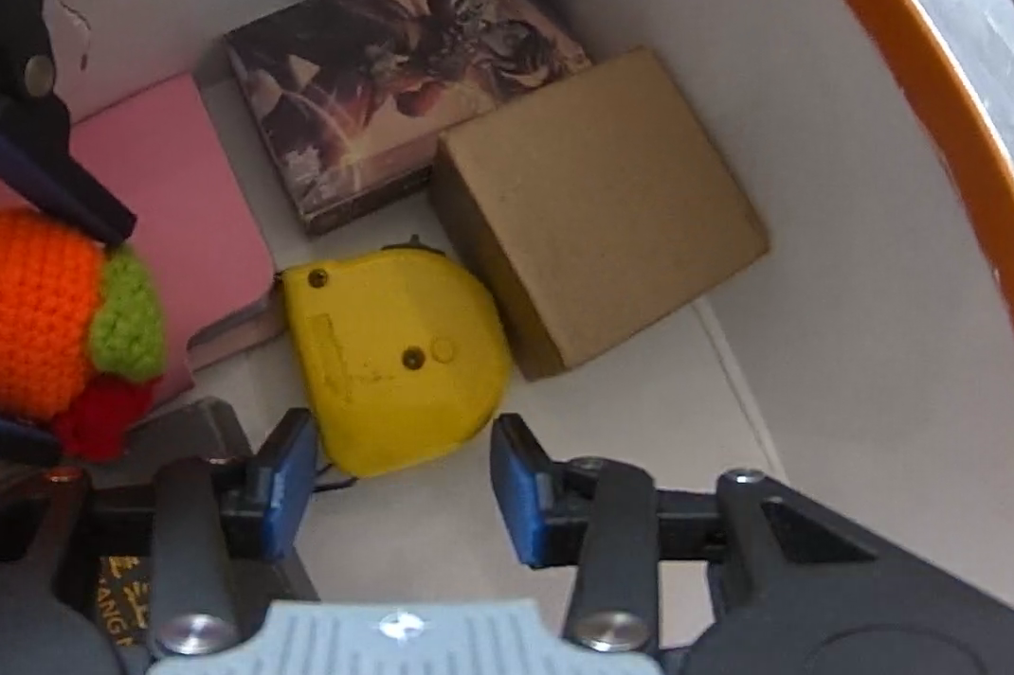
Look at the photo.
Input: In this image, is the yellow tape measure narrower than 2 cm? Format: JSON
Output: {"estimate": false}
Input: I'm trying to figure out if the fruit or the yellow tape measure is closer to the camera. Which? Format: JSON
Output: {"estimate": "fruit"}
